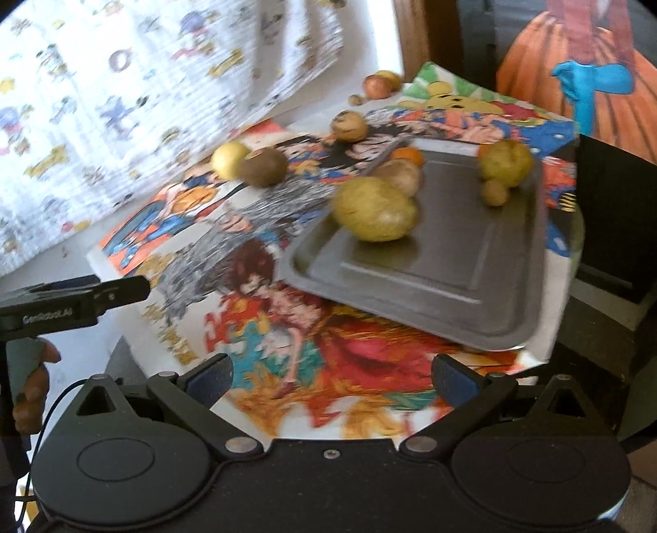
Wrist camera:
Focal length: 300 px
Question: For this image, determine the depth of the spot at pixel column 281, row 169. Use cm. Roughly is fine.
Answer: 36 cm

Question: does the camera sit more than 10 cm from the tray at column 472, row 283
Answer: yes

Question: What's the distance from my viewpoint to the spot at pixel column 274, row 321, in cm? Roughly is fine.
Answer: 23 cm

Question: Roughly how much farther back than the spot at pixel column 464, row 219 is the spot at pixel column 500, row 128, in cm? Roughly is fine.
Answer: 9 cm

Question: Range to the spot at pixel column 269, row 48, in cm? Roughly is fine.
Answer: 42 cm

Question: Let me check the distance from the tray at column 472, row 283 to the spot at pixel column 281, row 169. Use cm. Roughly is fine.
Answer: 26 cm

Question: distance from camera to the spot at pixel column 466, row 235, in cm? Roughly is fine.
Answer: 25 cm

